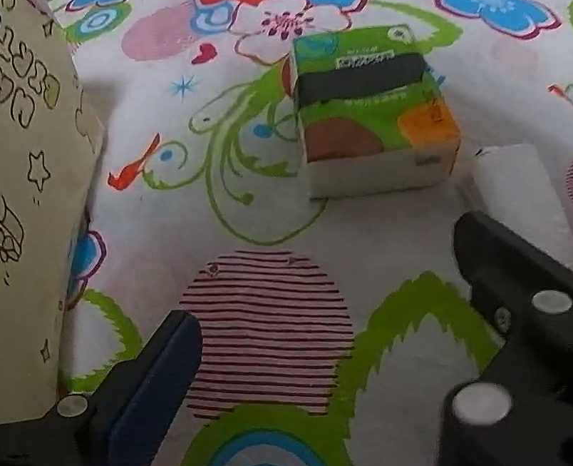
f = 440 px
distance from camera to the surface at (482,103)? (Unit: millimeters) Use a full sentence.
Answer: Judging by eye, the surface at (482,103) is 172 millimeters from the camera.
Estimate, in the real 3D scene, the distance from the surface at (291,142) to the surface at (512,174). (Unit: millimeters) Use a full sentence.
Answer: The distance of the surface at (291,142) from the surface at (512,174) is about 85 millimeters.
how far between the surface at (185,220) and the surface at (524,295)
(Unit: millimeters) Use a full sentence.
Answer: Between the surface at (185,220) and the surface at (524,295), the distance is 118 millimeters.
